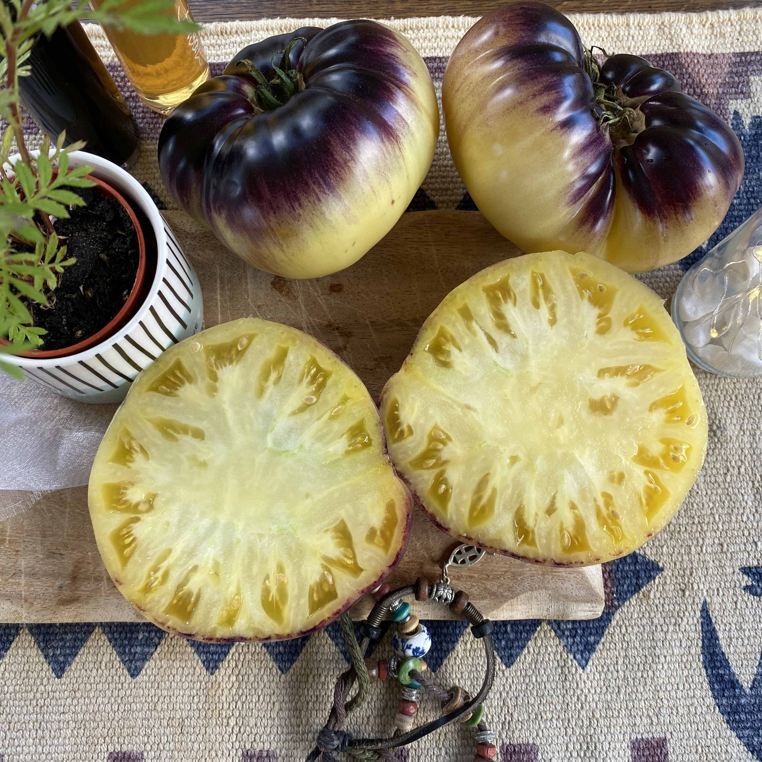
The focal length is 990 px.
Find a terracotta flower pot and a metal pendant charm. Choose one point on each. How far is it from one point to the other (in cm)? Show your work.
Terracotta flower pot: pixel (131, 298), depth ≈ 34.2 cm
Metal pendant charm: pixel (459, 562), depth ≈ 38.3 cm
Gap across the image ≈ 15.4 cm
Depth gap = 38.3 - 34.2 = 4.1 cm
Distance = √(gap across the image² + depth gap²) = √(15.4² + 4.1²) = 15.9 cm
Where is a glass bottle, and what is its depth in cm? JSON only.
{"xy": [77, 96], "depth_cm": 39.2}
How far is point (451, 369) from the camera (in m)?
0.362
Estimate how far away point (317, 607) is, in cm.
35.1
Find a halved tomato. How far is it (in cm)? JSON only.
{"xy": [548, 411], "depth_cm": 35.9}
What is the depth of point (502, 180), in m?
0.359
